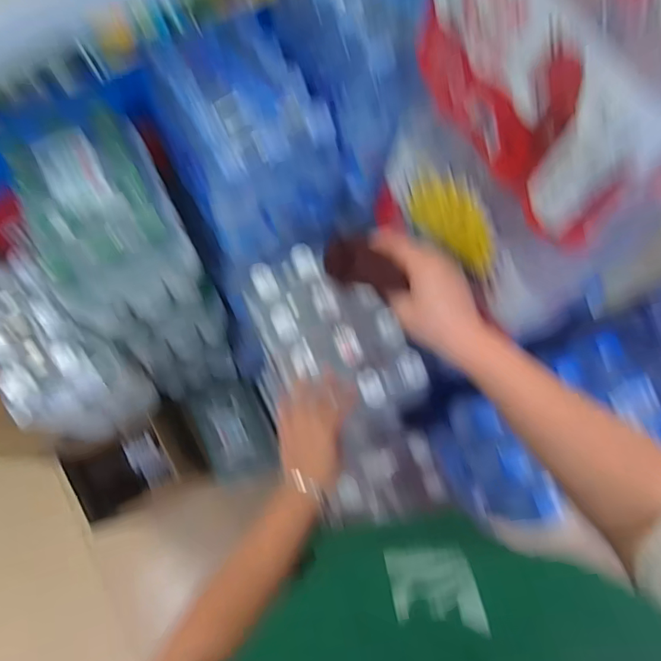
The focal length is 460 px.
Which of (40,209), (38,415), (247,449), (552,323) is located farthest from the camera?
(247,449)

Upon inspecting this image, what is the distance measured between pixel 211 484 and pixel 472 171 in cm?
110.5

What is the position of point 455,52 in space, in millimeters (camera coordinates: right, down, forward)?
(104, -234, 410)

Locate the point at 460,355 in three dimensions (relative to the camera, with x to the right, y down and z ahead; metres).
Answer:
(0.116, 0.024, 0.425)

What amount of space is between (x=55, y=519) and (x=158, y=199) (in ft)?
4.956

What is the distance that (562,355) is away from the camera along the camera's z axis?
2.144ft

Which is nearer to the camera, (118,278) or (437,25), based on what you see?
(437,25)

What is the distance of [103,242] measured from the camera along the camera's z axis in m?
0.565

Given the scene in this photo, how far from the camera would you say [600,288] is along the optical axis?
2.240 feet

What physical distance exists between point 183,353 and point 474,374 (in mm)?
635

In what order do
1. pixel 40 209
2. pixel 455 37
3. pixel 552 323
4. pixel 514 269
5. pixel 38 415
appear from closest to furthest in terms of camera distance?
pixel 455 37
pixel 514 269
pixel 40 209
pixel 552 323
pixel 38 415

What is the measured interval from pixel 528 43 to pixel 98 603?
6.531ft

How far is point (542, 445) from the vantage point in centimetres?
38.7

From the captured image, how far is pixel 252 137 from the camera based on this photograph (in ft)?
1.795

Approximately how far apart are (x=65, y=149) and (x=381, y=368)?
48.4 cm

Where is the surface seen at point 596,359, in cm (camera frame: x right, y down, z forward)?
(35.2, 4.0, 64.0)

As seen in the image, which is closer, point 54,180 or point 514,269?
point 514,269

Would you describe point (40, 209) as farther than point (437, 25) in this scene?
Yes

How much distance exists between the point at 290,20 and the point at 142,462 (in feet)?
3.335

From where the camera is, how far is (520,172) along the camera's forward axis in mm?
392

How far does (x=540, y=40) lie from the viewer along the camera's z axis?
0.330 meters

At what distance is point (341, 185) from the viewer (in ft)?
2.261

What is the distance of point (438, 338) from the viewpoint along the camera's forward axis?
43.6 centimetres
